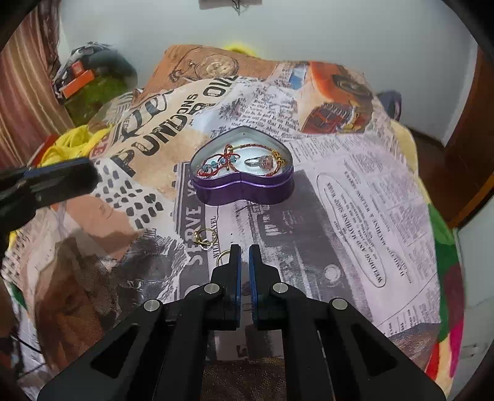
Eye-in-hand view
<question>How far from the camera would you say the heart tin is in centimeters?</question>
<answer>roughly 17.7 centimetres</answer>
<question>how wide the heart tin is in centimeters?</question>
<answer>roughly 10.0 centimetres</answer>
